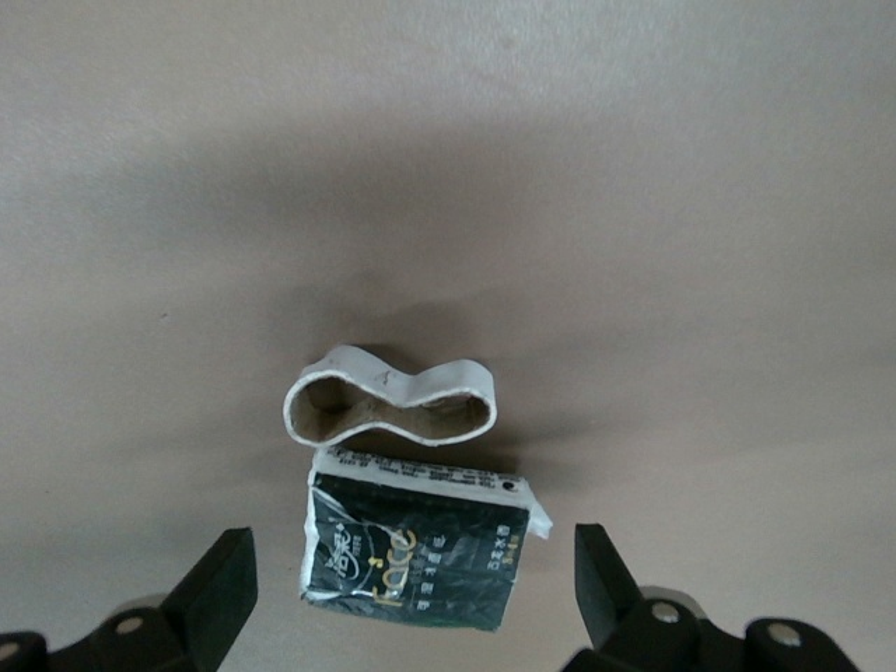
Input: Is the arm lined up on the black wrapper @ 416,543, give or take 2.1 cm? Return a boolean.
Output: true
